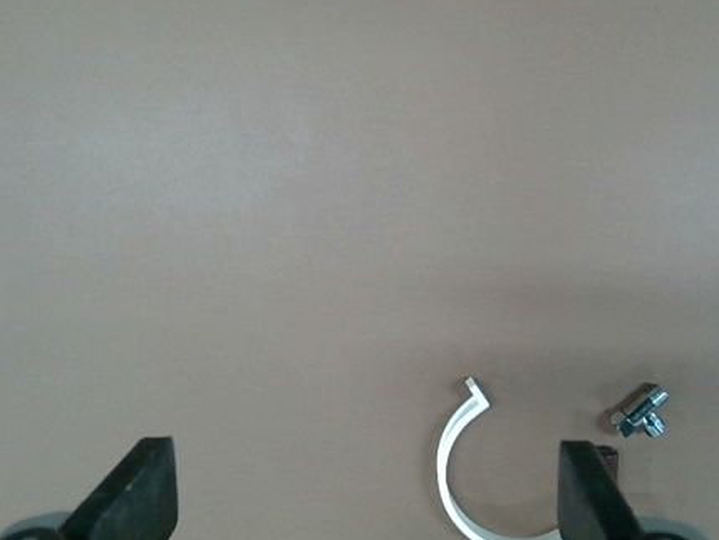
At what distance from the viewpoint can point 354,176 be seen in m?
0.62

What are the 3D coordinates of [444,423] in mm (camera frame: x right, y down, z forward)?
(84, 149, 639)

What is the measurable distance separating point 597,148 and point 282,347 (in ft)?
1.19

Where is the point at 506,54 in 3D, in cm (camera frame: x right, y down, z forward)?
(14.2, -20.7, 60.6)

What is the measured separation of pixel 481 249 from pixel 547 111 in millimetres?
147

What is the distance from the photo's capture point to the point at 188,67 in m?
0.62

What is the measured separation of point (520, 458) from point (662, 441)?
0.466 feet

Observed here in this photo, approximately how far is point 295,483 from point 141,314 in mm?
223

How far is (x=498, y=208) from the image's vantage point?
24.35 inches

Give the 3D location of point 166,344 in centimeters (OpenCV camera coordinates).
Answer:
(-18.5, 7.1, 64.8)

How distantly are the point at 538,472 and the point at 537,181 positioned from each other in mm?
284

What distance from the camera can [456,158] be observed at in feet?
2.02

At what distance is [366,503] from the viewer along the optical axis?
0.65 m

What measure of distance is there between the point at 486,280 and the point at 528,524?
0.801ft

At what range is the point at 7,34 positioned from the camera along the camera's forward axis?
631 millimetres

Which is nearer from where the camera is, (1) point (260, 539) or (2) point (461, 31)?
(2) point (461, 31)

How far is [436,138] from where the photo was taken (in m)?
0.62

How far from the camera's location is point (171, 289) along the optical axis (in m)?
0.64

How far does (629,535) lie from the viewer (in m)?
0.11

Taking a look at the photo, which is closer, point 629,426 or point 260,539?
point 629,426

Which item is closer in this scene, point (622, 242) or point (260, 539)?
point (622, 242)
